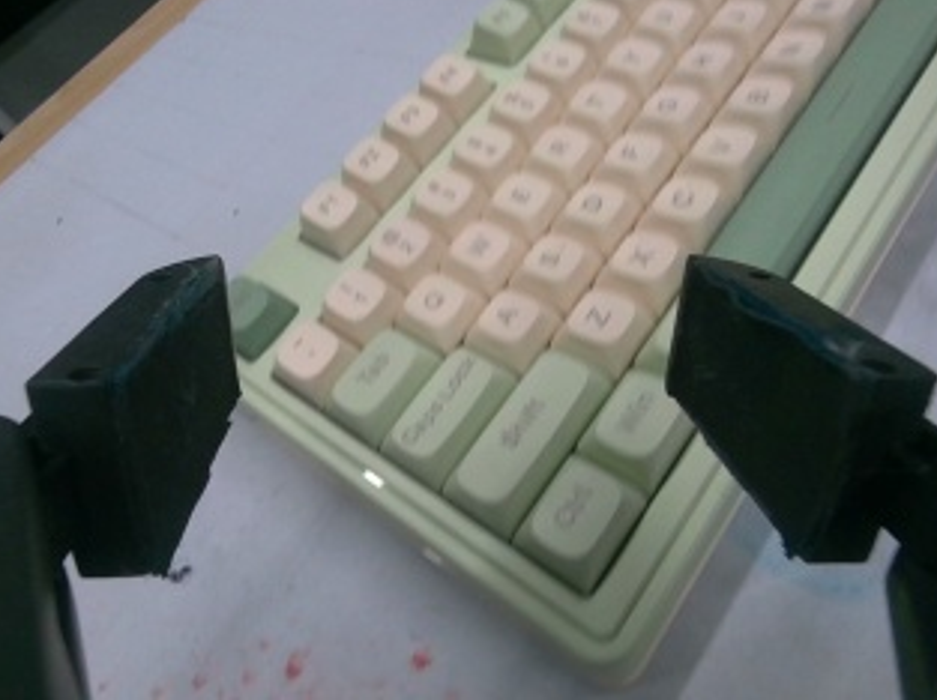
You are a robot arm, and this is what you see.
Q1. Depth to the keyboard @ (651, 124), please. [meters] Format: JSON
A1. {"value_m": 0.171}

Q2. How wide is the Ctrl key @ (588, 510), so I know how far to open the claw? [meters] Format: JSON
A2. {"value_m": 0.016}

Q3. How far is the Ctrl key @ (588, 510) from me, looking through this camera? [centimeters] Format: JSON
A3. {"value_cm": 12.5}

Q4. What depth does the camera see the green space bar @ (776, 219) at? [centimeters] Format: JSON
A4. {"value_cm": 14.6}

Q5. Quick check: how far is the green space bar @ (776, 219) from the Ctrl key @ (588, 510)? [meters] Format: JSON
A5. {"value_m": 0.080}

